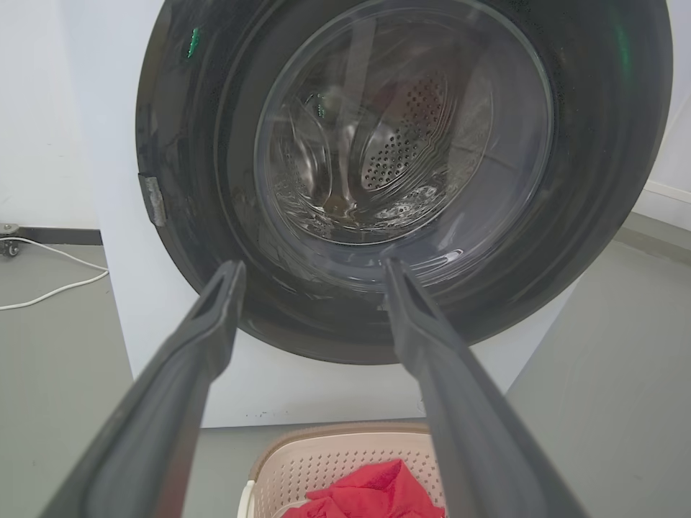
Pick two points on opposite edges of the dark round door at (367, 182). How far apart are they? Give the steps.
Physical span ≈ 50.0 cm
Edges: (139, 182), (644, 182)
Span in pixels = 644 − 139 = 505 px
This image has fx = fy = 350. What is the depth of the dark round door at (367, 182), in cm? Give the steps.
Depth = focal length × physical span / span in pixels = 350 × 50.0 / 505 = 34.7 cm
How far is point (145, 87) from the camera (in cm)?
27.9
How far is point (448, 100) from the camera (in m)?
0.39
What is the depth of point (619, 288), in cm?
112.9
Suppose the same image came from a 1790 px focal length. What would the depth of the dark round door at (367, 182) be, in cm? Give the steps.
Depth = focal length × physical span / span in pixels = 1790 × 50.0 / 505 = 177.2 cm
